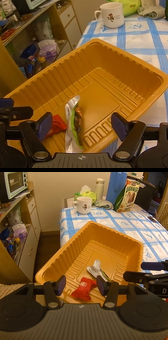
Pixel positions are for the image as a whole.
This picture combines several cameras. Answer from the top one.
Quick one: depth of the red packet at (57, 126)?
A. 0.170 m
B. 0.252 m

B

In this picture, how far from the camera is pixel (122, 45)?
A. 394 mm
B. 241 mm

A

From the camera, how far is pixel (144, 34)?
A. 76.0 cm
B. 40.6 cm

B

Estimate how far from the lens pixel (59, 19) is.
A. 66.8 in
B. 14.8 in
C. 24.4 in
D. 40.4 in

D

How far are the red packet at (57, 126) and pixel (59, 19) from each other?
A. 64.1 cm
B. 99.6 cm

B

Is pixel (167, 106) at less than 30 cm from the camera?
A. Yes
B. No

A

